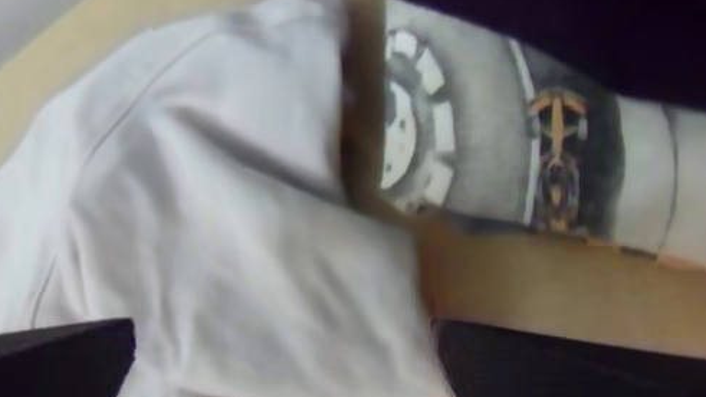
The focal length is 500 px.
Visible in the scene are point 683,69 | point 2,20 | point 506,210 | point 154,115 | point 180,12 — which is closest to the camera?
point 683,69

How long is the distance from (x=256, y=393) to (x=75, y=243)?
0.083 m

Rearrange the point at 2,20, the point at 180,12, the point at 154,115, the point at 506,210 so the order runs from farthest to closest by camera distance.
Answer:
1. the point at 2,20
2. the point at 180,12
3. the point at 154,115
4. the point at 506,210

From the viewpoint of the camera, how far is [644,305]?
0.140 m

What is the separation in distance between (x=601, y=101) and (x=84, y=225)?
159 mm

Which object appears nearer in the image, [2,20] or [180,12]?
[180,12]

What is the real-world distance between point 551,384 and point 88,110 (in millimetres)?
182

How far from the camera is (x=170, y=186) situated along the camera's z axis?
0.157 metres

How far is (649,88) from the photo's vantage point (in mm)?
88

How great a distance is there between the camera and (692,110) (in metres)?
0.087

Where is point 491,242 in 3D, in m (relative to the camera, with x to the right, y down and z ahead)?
(0.046, 0.014, 0.161)

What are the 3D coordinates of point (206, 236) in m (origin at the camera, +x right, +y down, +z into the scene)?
(-0.046, 0.012, 0.150)

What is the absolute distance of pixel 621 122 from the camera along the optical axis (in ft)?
0.311

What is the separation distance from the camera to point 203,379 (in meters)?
0.136

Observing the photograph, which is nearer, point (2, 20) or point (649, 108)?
point (649, 108)

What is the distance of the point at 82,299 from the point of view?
0.156 meters

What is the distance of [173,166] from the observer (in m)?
0.159

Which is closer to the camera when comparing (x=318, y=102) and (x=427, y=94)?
(x=427, y=94)

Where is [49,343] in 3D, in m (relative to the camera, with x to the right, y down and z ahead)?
(-0.048, 0.023, 0.065)

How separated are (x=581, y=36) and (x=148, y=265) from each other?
0.451 ft

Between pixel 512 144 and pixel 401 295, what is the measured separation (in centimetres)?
5.2

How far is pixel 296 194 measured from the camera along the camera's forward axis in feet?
0.487

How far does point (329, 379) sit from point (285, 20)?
0.114 meters
